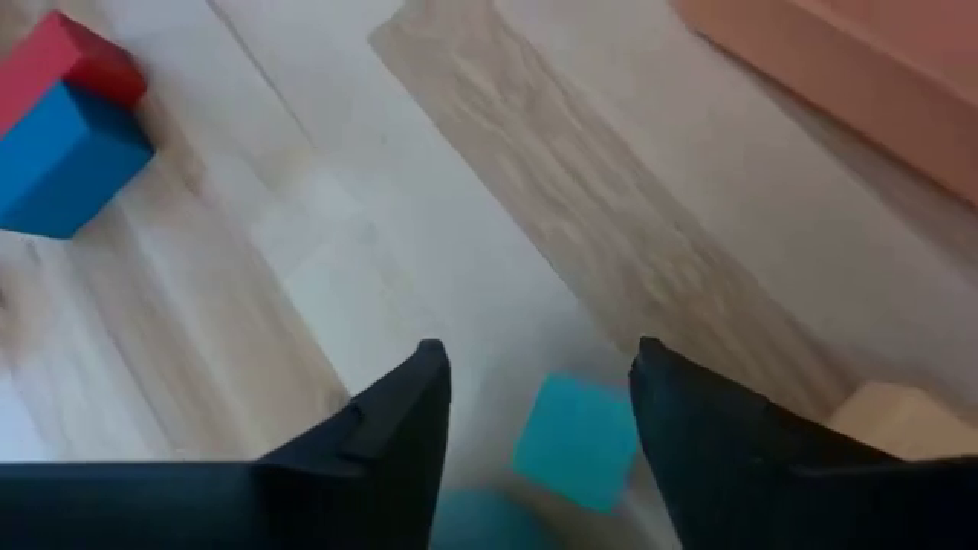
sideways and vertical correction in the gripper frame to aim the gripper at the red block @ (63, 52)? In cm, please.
To center the red block @ (63, 52) on the tool axis, the gripper moves 18.3cm to the left and 7.4cm up.

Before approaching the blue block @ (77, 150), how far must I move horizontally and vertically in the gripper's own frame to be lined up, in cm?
The gripper should go 17.5cm to the left and 3.8cm up.

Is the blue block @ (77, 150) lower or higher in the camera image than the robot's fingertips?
In the camera image, the blue block @ (77, 150) appears higher than the robot's fingertips.

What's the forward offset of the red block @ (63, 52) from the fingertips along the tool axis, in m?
Looks like 0.119m.

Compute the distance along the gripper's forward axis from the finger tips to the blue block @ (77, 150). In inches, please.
4.0in along the approach axis.

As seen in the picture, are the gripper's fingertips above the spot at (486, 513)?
Yes.

